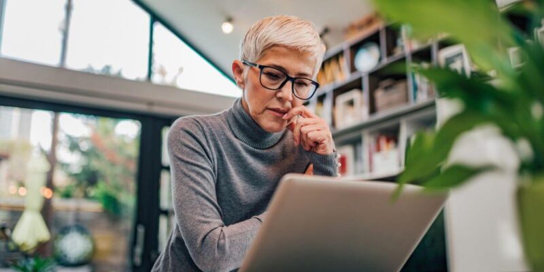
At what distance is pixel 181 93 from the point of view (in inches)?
183

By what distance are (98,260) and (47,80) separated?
167cm

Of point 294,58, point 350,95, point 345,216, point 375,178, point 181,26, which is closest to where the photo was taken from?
point 345,216

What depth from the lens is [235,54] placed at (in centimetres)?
495

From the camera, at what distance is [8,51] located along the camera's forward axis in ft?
13.0

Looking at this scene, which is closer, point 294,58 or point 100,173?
point 294,58

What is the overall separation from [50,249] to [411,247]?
3920 mm

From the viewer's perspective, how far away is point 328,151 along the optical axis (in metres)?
1.12

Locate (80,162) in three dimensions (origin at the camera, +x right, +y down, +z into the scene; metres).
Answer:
(-1.74, 0.24, 4.09)

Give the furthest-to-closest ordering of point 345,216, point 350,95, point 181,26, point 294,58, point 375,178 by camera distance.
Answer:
point 181,26, point 350,95, point 375,178, point 294,58, point 345,216

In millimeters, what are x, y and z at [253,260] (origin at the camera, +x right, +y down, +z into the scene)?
(-25, 168, 610)

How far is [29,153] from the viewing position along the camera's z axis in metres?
3.93

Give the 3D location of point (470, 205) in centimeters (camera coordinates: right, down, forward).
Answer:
(103, 36, 233)

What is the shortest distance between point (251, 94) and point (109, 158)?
341cm

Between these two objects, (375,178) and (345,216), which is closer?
(345,216)

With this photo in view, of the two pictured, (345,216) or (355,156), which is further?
(355,156)

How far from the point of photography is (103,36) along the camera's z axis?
4508 mm

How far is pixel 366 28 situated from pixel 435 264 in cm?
213

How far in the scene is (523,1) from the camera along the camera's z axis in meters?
2.19

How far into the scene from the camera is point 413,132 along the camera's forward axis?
3.11 metres

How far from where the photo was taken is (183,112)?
465 cm

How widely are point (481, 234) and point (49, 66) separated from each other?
3678 millimetres

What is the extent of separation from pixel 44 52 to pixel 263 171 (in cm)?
373
